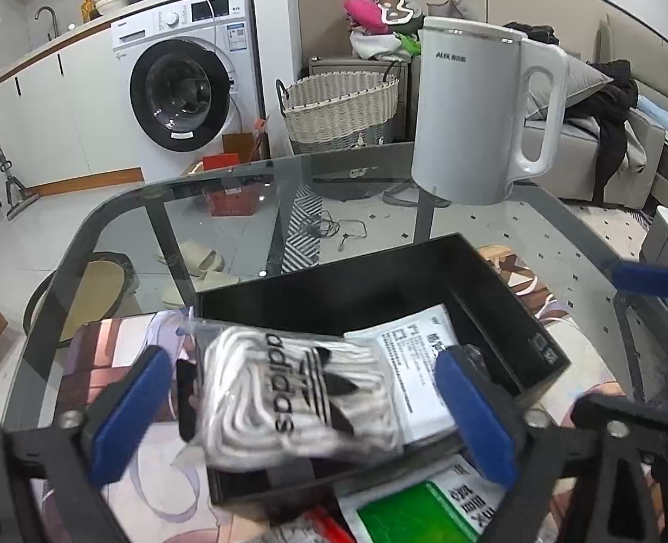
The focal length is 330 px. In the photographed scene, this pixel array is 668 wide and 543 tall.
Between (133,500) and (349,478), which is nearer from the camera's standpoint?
(349,478)

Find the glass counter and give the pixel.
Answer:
(220, 219)

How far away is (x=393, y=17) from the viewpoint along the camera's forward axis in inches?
45.55

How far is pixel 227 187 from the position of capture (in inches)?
18.89

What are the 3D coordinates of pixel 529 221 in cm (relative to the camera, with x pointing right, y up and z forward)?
(25.6, 6.1, 37.8)

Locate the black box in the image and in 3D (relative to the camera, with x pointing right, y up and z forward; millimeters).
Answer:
(496, 328), at (102, -36, 190)

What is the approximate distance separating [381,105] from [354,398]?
111.5 cm

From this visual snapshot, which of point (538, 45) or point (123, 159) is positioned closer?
point (538, 45)

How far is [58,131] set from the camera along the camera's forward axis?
1215 millimetres

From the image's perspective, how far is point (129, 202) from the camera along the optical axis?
17.91 inches

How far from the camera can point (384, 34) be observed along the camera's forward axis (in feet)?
3.868

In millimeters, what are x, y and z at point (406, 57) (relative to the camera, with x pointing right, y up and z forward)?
(334, 916, 1206)

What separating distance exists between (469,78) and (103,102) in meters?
1.611

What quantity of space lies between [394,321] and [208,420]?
5.95 inches

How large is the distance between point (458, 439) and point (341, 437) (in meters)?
0.053

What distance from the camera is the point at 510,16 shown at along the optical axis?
126.9cm

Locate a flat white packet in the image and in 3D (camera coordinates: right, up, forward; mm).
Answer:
(415,366), at (50, -58, 195)

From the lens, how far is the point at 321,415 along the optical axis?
12.4 centimetres

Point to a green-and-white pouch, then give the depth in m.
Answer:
(420, 528), 0.115 m

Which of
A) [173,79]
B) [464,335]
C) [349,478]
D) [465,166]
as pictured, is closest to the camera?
[349,478]

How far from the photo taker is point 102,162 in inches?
54.04

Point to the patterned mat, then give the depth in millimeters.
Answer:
(117, 344), 234 millimeters

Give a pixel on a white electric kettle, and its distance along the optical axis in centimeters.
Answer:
(474, 111), 32.3 centimeters
